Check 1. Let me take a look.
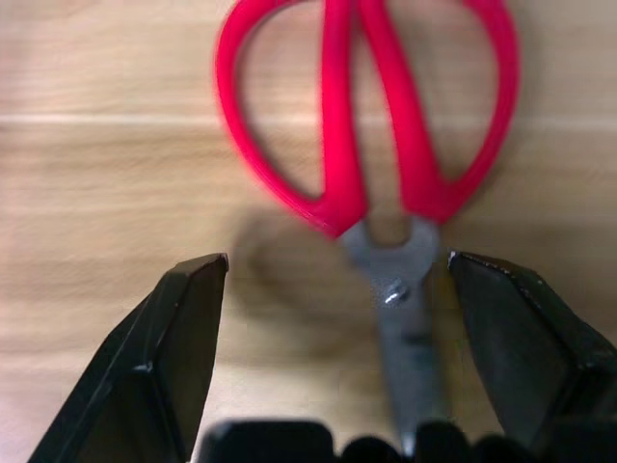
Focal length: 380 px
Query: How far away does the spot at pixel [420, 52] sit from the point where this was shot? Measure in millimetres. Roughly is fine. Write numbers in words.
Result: one hundred fifteen millimetres
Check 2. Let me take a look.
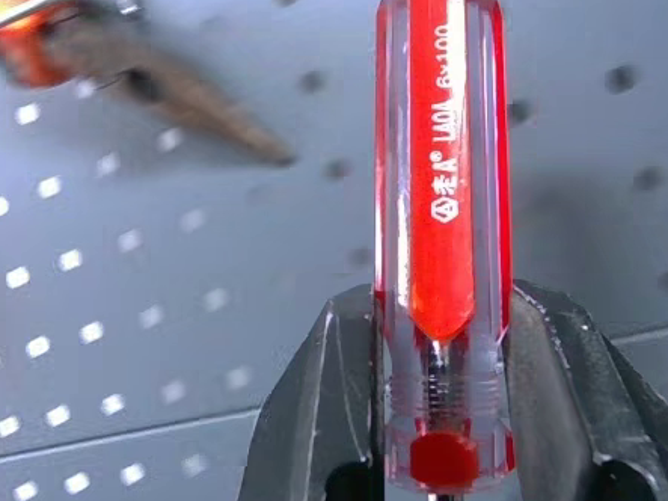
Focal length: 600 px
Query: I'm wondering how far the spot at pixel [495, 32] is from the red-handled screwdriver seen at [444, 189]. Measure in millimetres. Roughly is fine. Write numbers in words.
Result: thirty millimetres
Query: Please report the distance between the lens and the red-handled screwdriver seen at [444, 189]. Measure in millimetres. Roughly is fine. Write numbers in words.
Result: ninety-two millimetres
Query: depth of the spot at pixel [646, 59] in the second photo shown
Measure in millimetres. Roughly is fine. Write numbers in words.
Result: one hundred thirty-nine millimetres
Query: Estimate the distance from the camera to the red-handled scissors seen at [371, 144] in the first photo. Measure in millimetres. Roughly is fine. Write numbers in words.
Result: one hundred thirteen millimetres
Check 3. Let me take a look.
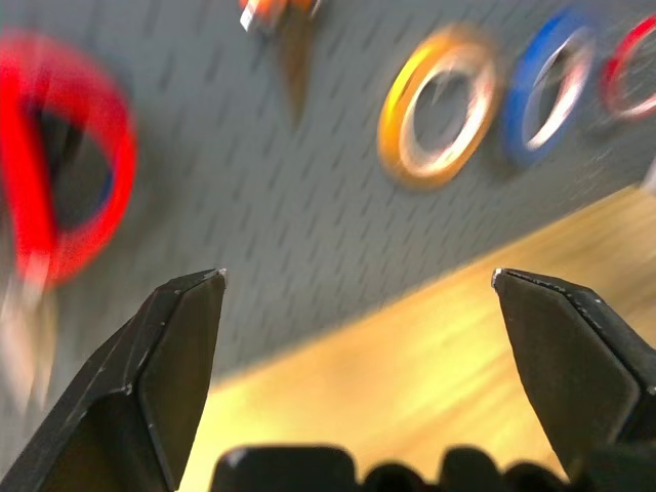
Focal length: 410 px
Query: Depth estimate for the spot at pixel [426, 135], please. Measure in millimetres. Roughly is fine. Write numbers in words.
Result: two hundred eighty-seven millimetres
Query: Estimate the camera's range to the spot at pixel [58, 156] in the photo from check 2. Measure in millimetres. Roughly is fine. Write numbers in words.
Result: one hundred eighty millimetres
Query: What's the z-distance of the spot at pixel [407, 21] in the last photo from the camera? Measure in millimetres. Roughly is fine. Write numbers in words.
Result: two hundred thirty-three millimetres
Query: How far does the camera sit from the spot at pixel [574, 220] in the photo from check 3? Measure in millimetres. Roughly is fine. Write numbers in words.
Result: four hundred ninety-one millimetres
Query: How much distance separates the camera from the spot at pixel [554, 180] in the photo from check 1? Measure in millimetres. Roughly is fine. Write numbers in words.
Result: one hundred seven millimetres
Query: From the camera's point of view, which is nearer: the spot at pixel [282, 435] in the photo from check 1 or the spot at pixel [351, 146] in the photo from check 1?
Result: the spot at pixel [282, 435] in the photo from check 1
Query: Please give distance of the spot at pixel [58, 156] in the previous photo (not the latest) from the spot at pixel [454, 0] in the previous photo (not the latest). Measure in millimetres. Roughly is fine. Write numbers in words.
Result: one hundred thirty millimetres
